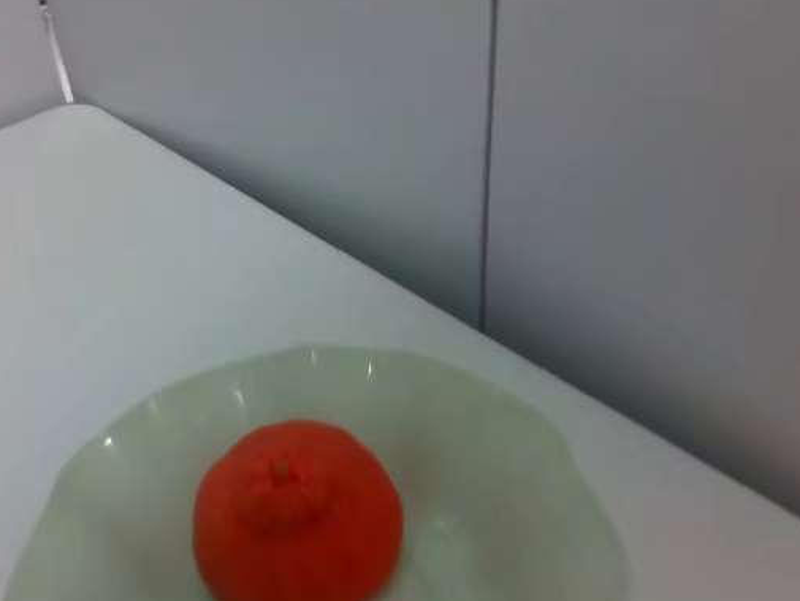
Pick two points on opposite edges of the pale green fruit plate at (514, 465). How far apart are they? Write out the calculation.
True span ≈ 23.3 cm
Edges: (26, 548), (620, 548)
Apparent span = 620 - 26 = 594 px
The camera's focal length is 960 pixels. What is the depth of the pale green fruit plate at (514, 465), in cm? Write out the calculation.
Depth = focal length · true span / apparent span = 960 · 23.3 / 594 = 37.7 cm
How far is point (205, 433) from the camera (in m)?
0.40
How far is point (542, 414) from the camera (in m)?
0.44
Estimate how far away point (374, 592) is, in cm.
37.2
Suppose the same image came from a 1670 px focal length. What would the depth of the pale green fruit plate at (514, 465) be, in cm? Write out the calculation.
Depth = focal length · true span / apparent span = 1670 · 23.3 / 594 = 65.5 cm
